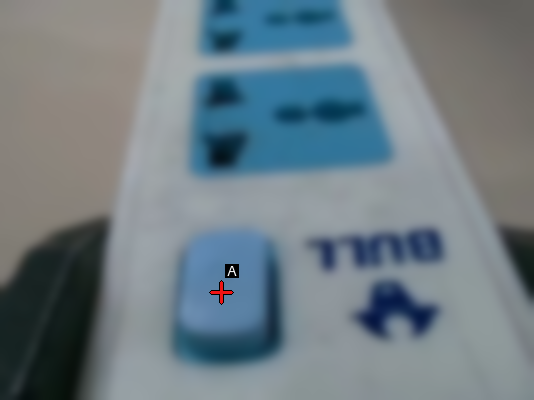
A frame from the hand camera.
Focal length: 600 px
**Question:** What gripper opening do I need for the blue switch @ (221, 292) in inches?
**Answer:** 0.5

